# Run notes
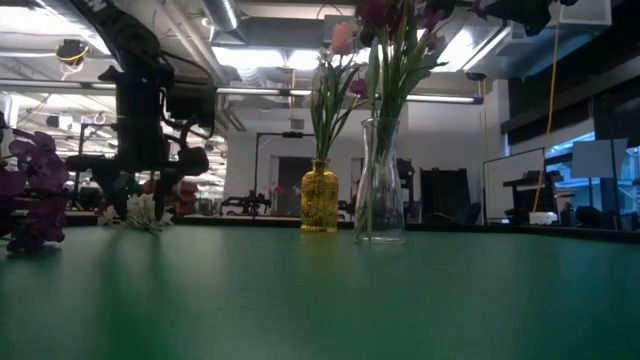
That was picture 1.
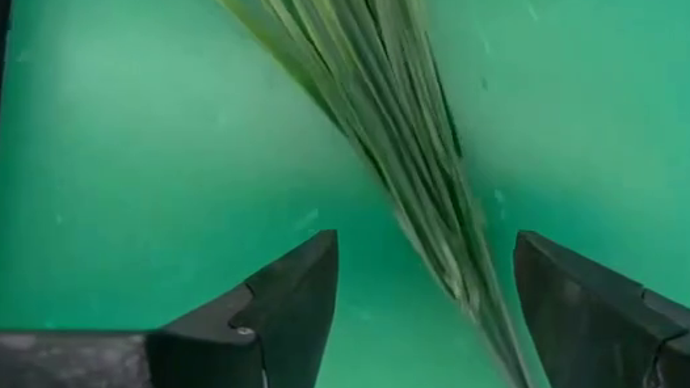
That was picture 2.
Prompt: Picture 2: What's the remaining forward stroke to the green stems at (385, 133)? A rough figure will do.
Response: 16 millimetres

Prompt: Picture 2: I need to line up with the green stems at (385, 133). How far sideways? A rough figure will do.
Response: Left: 7 millimetres

